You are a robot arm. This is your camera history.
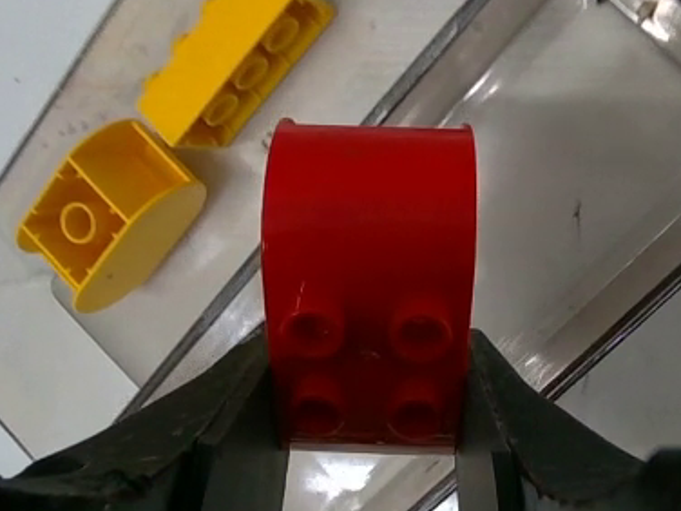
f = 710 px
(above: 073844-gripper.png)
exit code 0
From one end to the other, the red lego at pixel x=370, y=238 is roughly 2.2in.
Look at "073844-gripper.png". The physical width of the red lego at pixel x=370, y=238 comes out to 1.3in.
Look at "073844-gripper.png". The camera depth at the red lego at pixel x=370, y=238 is 4.4in.
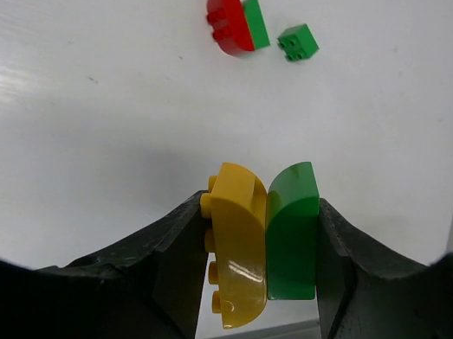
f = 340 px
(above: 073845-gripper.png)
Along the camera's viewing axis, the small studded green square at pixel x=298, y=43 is 14.0in out.
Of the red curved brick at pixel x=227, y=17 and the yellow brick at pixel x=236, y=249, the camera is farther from the red curved brick.
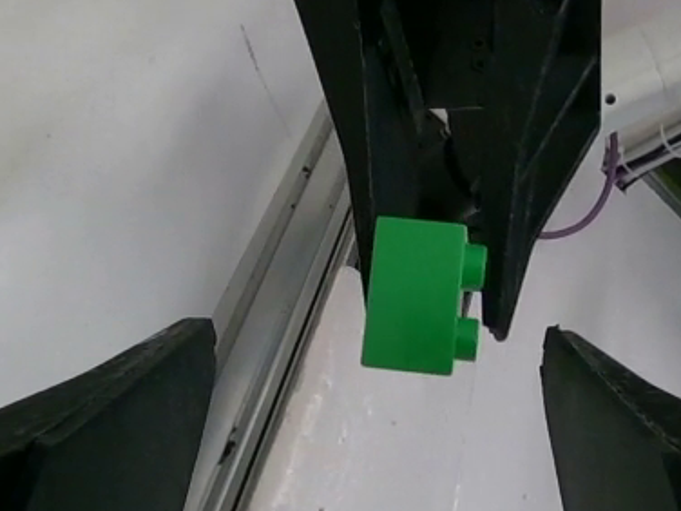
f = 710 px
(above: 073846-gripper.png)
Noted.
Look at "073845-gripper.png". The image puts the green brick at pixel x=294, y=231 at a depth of 4.9in.
